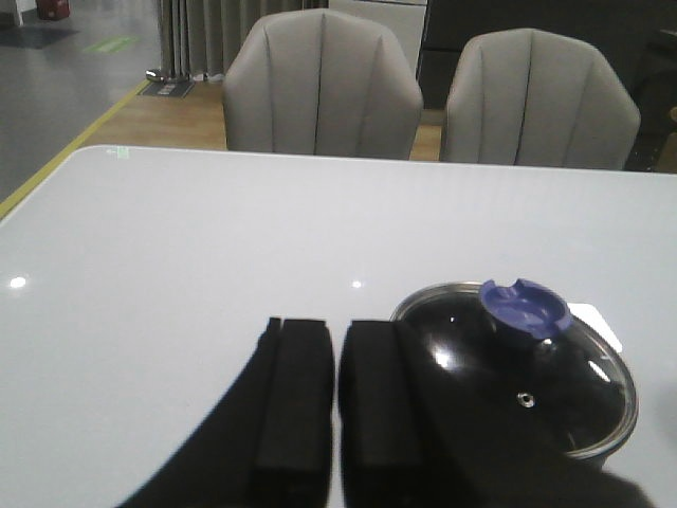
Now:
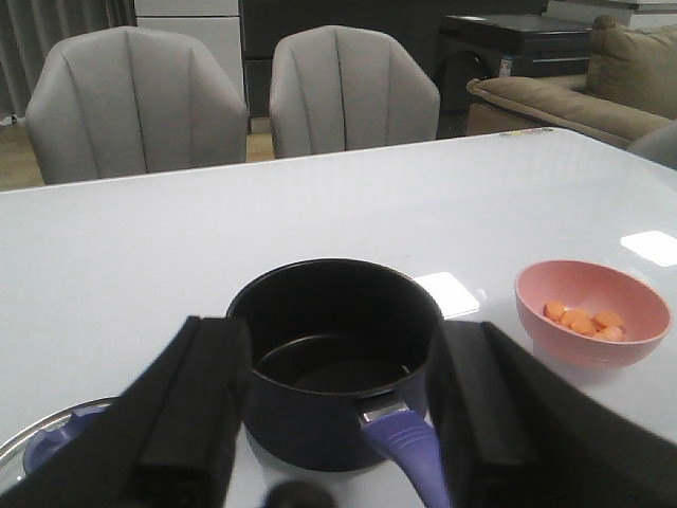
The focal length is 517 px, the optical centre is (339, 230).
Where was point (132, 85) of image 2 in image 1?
[319, 65]
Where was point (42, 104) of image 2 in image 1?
[239, 72]
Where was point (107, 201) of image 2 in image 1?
[282, 176]
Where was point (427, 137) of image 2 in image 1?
[614, 163]
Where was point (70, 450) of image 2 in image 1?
on the gripper
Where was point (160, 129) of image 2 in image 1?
[335, 111]
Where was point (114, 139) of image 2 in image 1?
[293, 114]
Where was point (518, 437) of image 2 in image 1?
on the gripper
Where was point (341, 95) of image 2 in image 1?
[523, 103]
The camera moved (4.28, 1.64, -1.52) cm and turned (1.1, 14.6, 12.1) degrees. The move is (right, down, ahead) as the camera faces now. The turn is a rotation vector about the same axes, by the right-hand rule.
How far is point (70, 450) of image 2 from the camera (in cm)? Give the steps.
Match in image 1: it moves with the camera, so can't triangulate
Depth by eye ≈ 7.2 cm
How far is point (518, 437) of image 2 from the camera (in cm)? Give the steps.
Match in image 1: it moves with the camera, so can't triangulate
Depth by eye ≈ 8.2 cm
